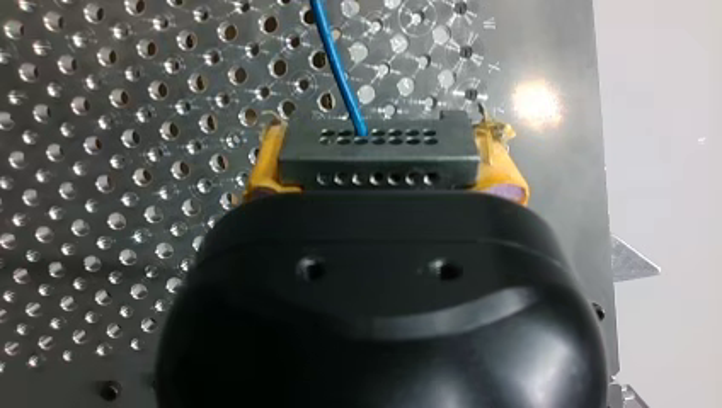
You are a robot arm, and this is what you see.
> Depth reading at the black connector located at <375, 152>?
Options: 119 mm | 218 mm
119 mm
> The spot at <184, 191>: more than 400 mm from the lens or not?
Options: No | Yes
No
> which of the spot at <448, 320> and the spot at <38, 191> does the camera see from farther away
Options: the spot at <448, 320> | the spot at <38, 191>
the spot at <38, 191>
> In this image, which is closer: the spot at <280, 340> or the spot at <130, 97>?
Options: the spot at <280, 340> | the spot at <130, 97>
the spot at <280, 340>
> Depth reading at the spot at <642, 254>?
Options: 201 mm | 290 mm
290 mm
> Guess how far the spot at <261, 123> is from the lens.
Options: 676 mm | 416 mm | 256 mm | 157 mm
256 mm
